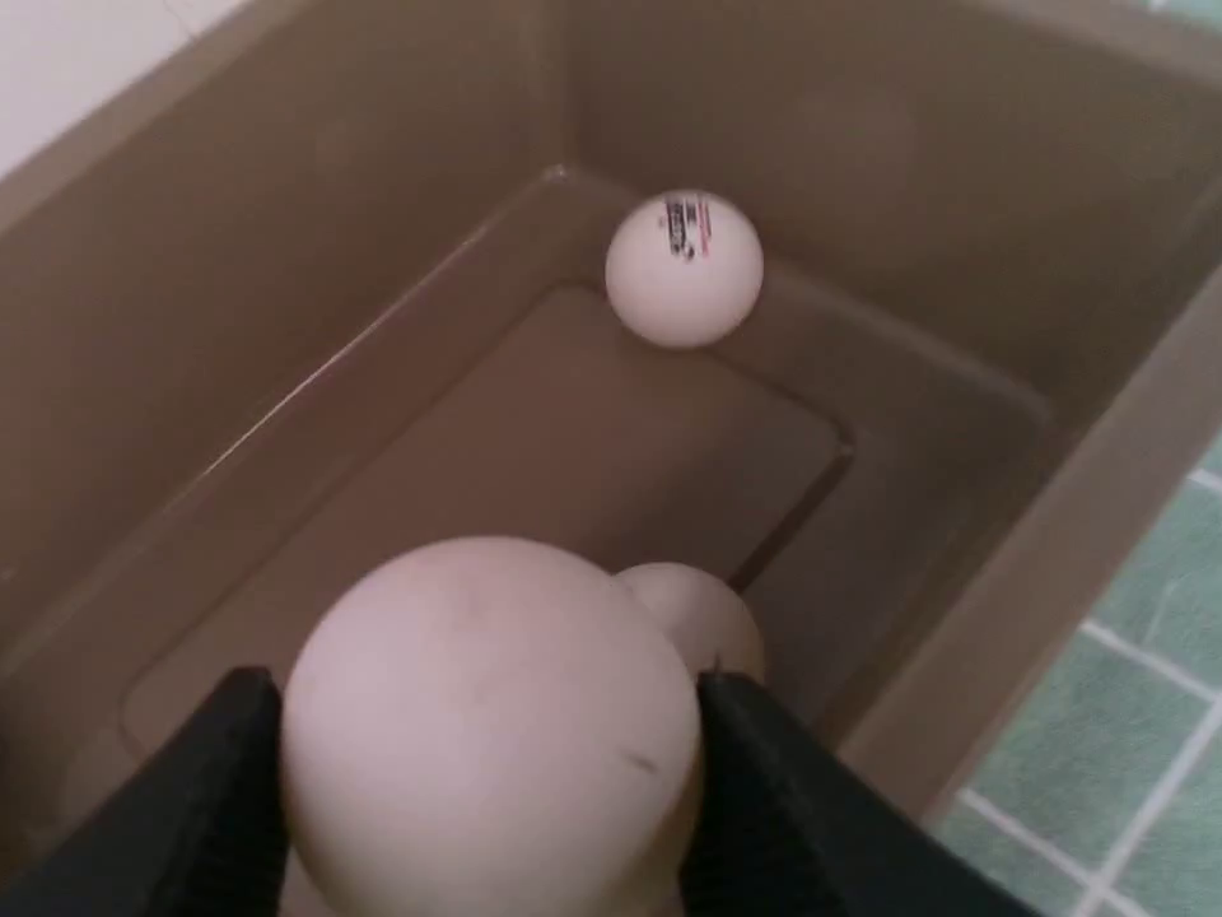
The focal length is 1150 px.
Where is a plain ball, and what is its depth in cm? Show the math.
Pixel: (688, 252)
Opposite edges: (606, 270), (763, 270)
Size in pixels = 763 − 606 = 157 px
Actual size ≈ 4.3 cm
Distance = focal length × actual size ÷ size in pixels = 1150 × 4.3 ÷ 157 = 31.5 cm
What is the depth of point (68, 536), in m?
0.305
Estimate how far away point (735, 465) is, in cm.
31.3
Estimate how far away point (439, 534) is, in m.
0.317
